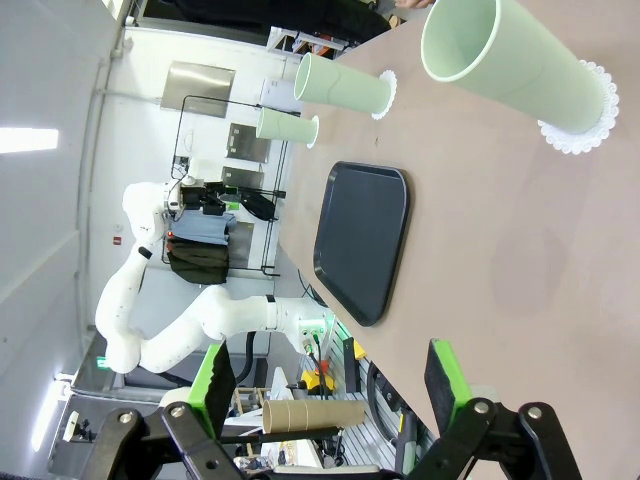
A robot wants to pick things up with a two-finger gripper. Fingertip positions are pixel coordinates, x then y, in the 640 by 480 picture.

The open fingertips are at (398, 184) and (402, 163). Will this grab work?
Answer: Yes

